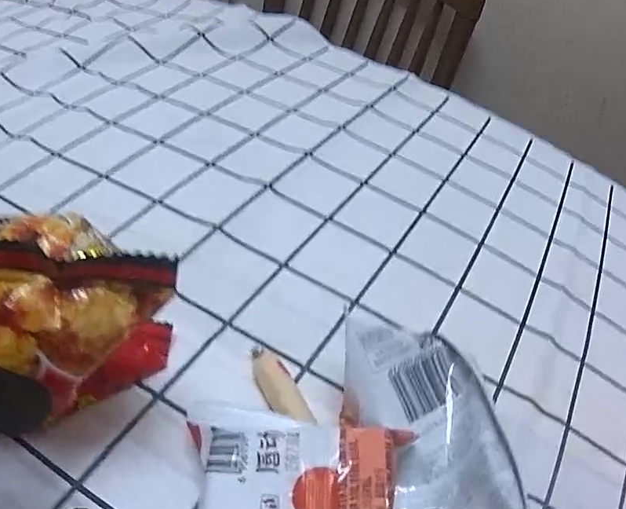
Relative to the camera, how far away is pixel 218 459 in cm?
16.7

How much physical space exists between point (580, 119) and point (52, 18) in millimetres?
944

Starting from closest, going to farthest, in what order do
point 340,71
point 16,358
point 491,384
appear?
point 16,358 → point 491,384 → point 340,71

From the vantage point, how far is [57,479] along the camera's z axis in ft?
0.582

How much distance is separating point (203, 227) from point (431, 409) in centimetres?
14.8

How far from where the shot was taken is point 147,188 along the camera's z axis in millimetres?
308

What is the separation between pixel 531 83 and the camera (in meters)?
1.056

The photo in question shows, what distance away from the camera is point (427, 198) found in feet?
1.163

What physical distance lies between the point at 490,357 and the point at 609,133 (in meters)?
0.960

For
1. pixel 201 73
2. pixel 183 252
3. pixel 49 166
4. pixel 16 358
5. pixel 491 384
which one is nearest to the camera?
pixel 16 358

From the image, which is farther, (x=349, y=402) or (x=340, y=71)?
(x=340, y=71)

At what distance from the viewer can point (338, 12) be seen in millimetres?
1120

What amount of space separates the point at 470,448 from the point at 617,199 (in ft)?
1.086

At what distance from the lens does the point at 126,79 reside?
0.400m

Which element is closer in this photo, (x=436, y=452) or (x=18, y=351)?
(x=18, y=351)

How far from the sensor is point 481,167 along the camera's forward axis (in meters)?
0.403

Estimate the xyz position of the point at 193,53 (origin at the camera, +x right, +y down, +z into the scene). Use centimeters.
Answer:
(-9.2, -16.6, 44.8)

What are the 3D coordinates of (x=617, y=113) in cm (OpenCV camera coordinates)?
(58.4, -29.8, 100.3)

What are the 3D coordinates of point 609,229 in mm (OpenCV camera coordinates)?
(216, -28, 391)

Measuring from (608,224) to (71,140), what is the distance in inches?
14.57

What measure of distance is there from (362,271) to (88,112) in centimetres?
20.9

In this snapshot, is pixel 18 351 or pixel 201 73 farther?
pixel 201 73

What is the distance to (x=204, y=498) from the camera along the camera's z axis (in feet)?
0.520
